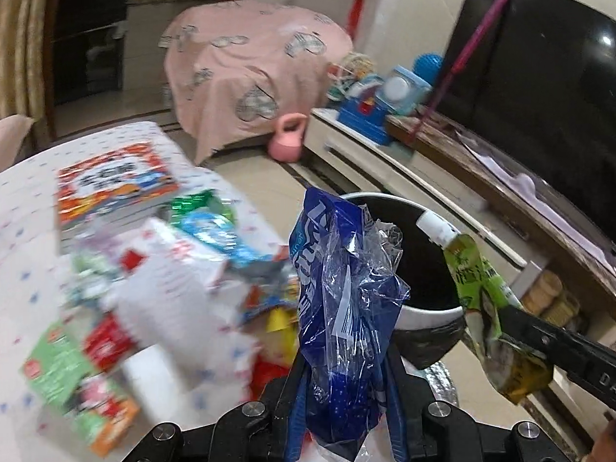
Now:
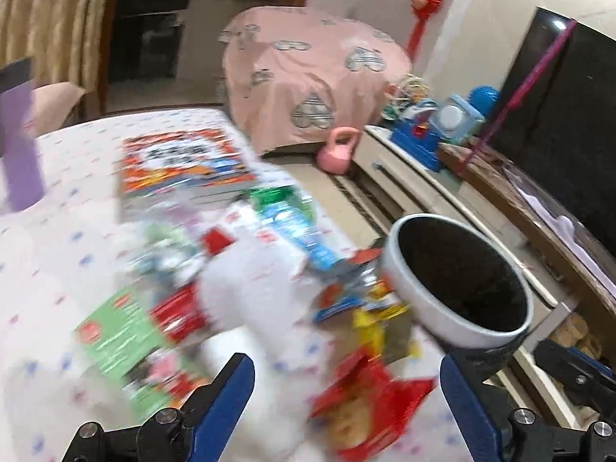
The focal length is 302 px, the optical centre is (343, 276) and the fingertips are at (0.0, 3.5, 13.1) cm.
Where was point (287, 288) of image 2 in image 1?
[203, 297]
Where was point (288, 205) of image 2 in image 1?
[209, 210]
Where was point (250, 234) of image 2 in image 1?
[165, 248]
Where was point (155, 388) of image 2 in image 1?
[91, 412]
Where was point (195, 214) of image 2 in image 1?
[111, 238]
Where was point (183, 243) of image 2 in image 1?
[103, 270]
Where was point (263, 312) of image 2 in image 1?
[178, 326]
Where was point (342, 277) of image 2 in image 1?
[266, 276]
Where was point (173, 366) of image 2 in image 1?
[102, 389]
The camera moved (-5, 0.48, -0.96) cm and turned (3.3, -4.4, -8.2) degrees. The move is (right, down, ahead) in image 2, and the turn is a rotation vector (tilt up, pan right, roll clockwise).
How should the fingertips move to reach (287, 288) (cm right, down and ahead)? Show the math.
Match in image 1: (203, 297)
Lens distortion: too large to triangulate
Estimated depth ≈ 23.8 cm
Right of the camera = (x − centre x) × depth ÷ focal length = (287 − 343) × 23.8 ÷ 302 = -4.4 cm
Down from the camera = (y − centre y) × depth ÷ focal length = (288 − 276) × 23.8 ÷ 302 = 0.9 cm
From the fingertips = (right, down, depth) − fingertips = (-4.4, 0.9, 23.8) − (0.0, 3.5, 13.1) = (-4.4, -2.6, 10.7) cm
Between the fingers? no
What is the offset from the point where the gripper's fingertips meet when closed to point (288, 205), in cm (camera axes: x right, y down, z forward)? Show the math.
Match in image 1: (209, 210)
Lens distortion: too large to triangulate
Estimated depth ≈ 31.9 cm
Right of the camera ≈ -5.9 cm
Down from the camera ≈ -7.7 cm
From the fingertips = (right, down, depth) − fingertips = (-5.9, -7.7, 31.9) − (0.0, 3.5, 13.1) = (-5.9, -11.2, 18.8) cm
Between the fingers? no
